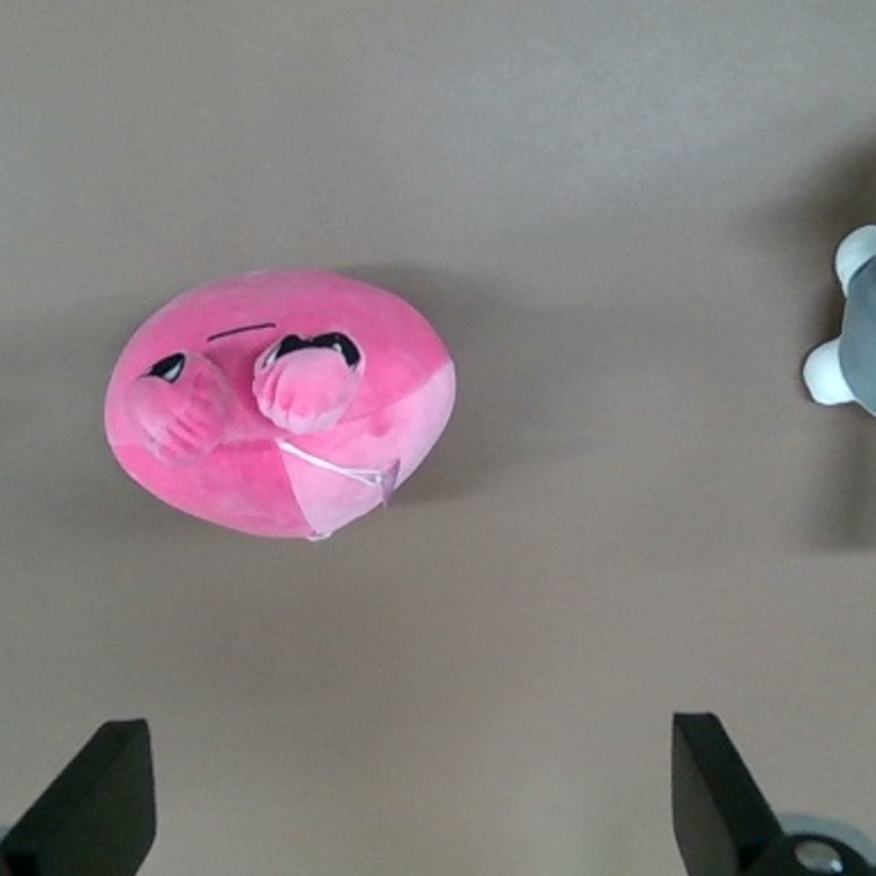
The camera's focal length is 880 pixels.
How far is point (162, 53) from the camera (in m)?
0.515
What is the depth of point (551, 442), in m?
0.573
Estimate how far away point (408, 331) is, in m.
0.473
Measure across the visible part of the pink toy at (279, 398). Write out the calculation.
True size ≈ 14.6 cm
Endpoints: (237, 528), (322, 271)
Size in the image = √((322 - 237)² + (528 - 271)²) = 271 px
